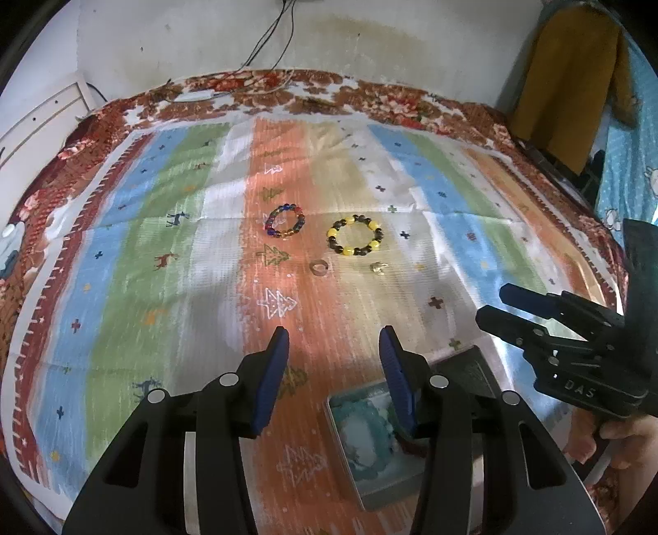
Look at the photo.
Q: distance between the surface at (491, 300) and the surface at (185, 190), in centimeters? ~51.0 cm.
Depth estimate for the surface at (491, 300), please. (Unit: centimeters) ~31.6 cm.
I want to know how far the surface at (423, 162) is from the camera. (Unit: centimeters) ~54.3 cm.
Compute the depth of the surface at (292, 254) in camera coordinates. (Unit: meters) ~0.310 m.
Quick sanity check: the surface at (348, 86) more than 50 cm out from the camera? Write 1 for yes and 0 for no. 1
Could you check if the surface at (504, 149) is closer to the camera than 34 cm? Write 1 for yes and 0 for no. 0
